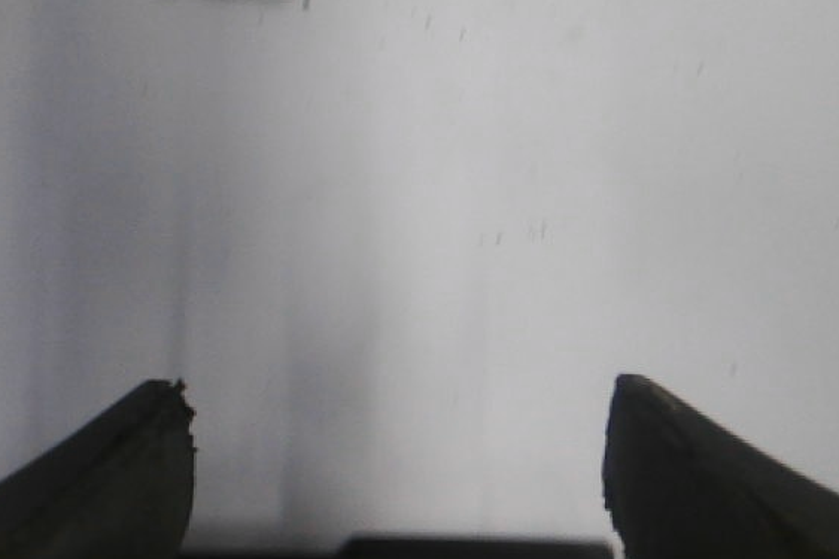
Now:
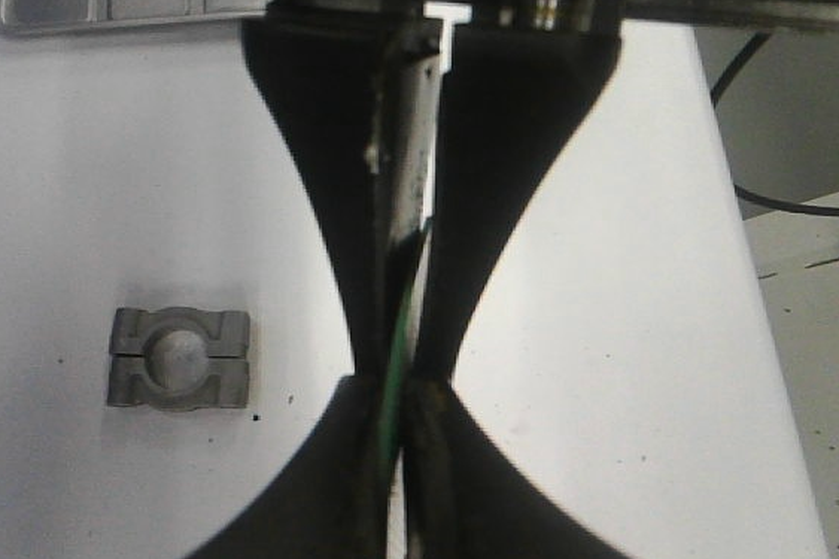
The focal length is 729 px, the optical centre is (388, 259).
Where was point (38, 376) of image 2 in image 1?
out of view
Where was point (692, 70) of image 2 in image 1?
out of view
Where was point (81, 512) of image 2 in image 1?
[135, 73]
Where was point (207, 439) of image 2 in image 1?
[258, 17]
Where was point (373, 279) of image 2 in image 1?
moved
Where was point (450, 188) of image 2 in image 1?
moved
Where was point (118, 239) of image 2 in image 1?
out of view
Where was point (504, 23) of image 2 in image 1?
moved
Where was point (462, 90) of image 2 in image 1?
moved
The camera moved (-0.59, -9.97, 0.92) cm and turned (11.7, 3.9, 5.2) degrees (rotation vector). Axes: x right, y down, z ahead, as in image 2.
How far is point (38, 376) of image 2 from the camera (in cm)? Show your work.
Same point in image 1: out of view, so can't triangulate
Depth by eye: about 29.5 cm
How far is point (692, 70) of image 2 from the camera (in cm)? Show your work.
Same point in image 1: out of view, so can't triangulate
Depth by eye: about 33.9 cm
